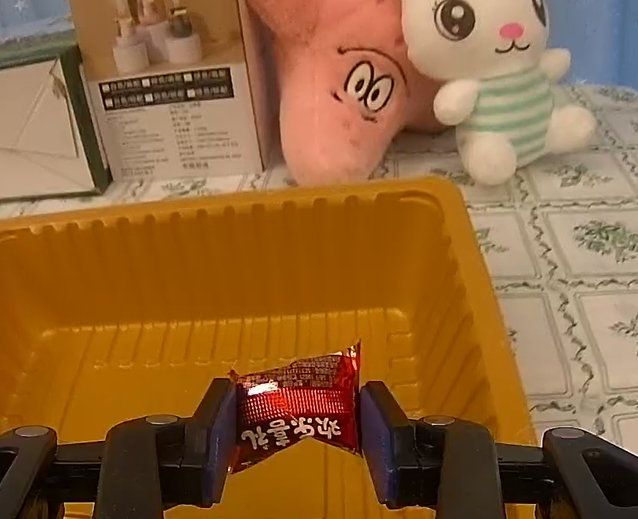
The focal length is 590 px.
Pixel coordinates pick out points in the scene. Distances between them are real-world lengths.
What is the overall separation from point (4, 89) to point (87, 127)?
7.9 cm

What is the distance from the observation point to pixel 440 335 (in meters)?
0.25

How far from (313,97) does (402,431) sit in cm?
34.8

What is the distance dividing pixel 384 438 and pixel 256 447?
3.5cm

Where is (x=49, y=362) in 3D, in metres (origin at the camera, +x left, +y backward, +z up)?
(0.154, -0.308, -0.059)

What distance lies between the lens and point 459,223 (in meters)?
0.26

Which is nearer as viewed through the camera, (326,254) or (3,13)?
(326,254)

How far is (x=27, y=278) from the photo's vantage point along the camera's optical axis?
1.026ft

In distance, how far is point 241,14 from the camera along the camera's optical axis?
0.40 m

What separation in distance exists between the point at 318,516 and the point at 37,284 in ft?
0.68

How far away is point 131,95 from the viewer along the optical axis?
1.430 ft

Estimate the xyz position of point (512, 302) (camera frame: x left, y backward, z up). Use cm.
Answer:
(-10.7, -31.4, -2.4)

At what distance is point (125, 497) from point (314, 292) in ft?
0.79

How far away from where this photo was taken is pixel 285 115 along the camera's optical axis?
432 mm

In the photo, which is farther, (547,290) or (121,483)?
(547,290)

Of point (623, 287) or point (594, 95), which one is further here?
point (594, 95)

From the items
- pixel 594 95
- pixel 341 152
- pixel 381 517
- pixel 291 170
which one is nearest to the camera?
pixel 381 517

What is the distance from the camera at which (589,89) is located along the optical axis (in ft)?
1.82

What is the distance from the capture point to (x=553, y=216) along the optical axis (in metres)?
0.38

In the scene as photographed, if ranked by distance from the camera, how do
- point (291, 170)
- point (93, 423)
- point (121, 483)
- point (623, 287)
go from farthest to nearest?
point (291, 170) → point (623, 287) → point (93, 423) → point (121, 483)

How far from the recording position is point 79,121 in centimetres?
43.0

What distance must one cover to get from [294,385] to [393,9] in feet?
1.18

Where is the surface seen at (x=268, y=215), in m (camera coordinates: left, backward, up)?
(0.025, -0.292, 0.022)
